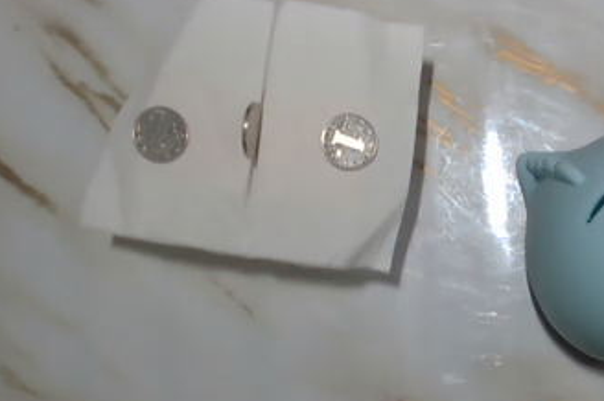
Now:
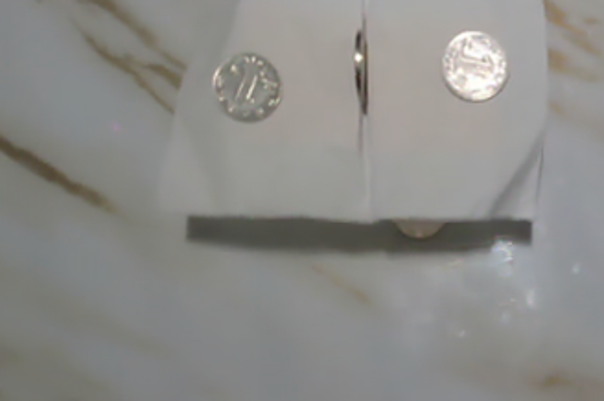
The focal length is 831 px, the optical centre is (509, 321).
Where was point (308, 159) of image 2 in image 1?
[202, 200]
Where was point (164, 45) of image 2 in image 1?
[114, 79]
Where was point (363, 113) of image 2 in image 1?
[253, 167]
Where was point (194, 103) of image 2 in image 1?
[118, 140]
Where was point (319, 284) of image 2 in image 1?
[215, 296]
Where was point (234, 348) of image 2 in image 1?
[138, 340]
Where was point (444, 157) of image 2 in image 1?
[314, 213]
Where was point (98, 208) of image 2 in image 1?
[42, 209]
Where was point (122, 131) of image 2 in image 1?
[70, 147]
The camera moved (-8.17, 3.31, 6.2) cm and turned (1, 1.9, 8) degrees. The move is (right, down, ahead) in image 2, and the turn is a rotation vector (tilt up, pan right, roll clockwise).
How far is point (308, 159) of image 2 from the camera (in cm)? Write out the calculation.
In image 1: (202, 200)
Lens distortion: small
Without the rotation = (202, 200) rotated by (-1, -1.9, -8) degrees = (158, 260)
Shift in x = 158 - 308 = -150 px
Pixels from centre = 158 - 509 = -351 px
Depth = (focal length * move right - pixels from centre * move ahead) / shift = (831 * (-8.17) - (-351) * 6.2) / (-150) = (-6789.27 - (-2176.2)) / (-150) = -4613.07 / (-150) = 30.8 cm
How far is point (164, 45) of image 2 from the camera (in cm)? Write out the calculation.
In image 1: (114, 79)
Lens distortion: small
Without the rotation = (114, 79) rotated by (-1, -1.9, -8) degrees = (52, 150)
Shift in x = 52 - 164 = -112 px
Pixels from centre = 52 - 509 = -457 px
Depth = (focal length * move right - pixels from centre * move ahead) / shift = (831 * (-8.17) - (-457) * 6.2) / (-112) = (-6789.27 - (-2833.4)) / (-112) = -3955.87 / (-112) = 35.3 cm
